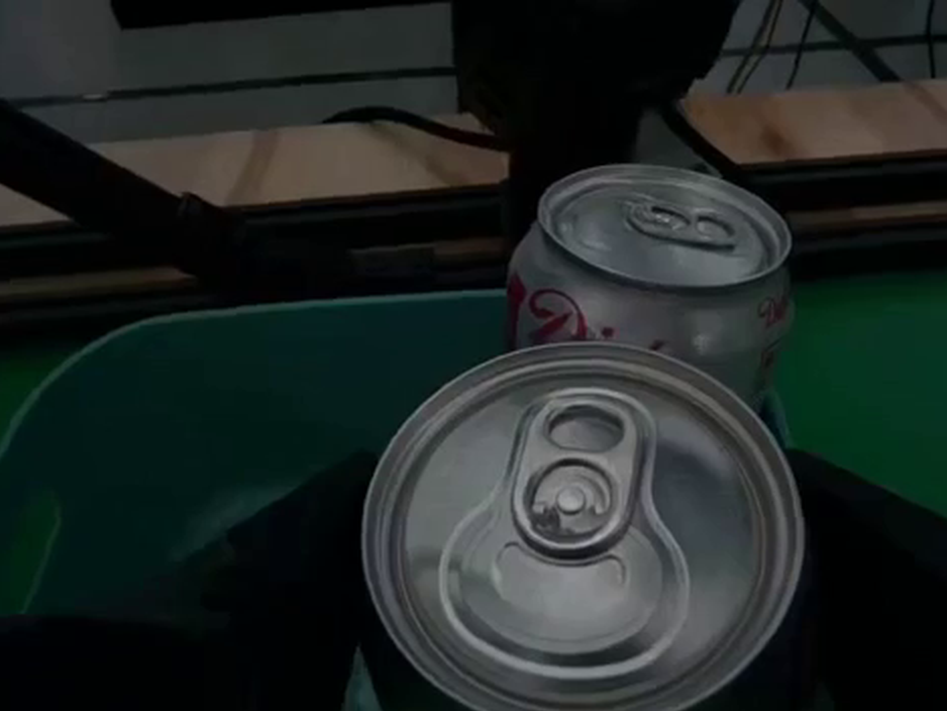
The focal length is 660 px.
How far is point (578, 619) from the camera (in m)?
0.074
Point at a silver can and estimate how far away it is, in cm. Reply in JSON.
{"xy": [582, 544], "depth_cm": 7.7}
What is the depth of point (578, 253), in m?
0.110
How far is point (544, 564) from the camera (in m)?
0.077
